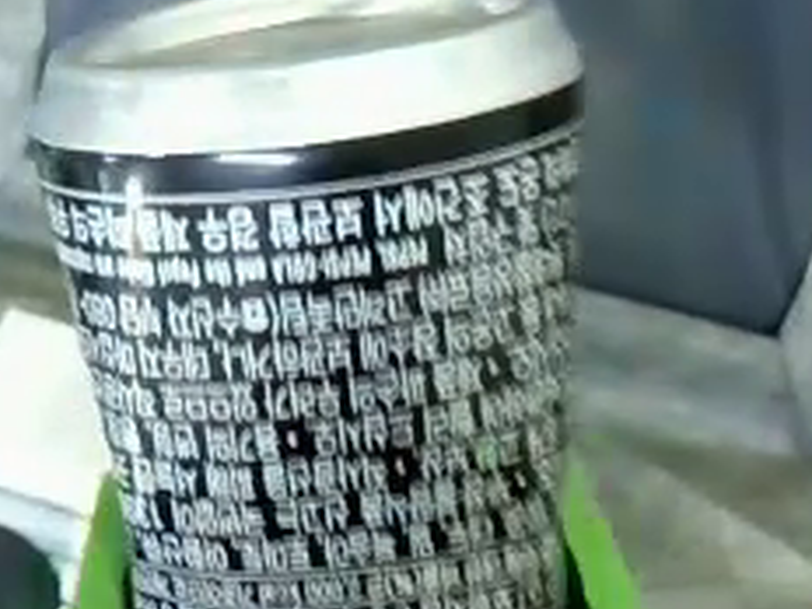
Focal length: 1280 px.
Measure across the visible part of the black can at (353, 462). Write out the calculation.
Physical span ~ 4.0 cm
Opposite edges: (112, 475), (566, 452)
Span in pixels = sqrt((566 - 112)**2 + (475 - 452)**2) = 455 px
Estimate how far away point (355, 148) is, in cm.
9.4
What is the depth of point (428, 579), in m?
0.105
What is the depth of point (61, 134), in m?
0.103
